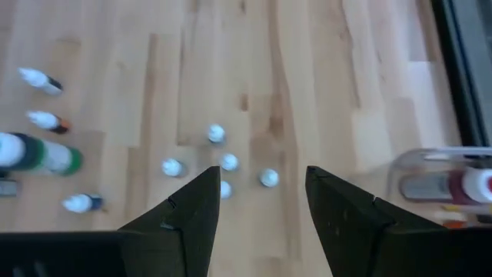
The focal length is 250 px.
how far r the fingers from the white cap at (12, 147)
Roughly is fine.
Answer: About 22 cm.
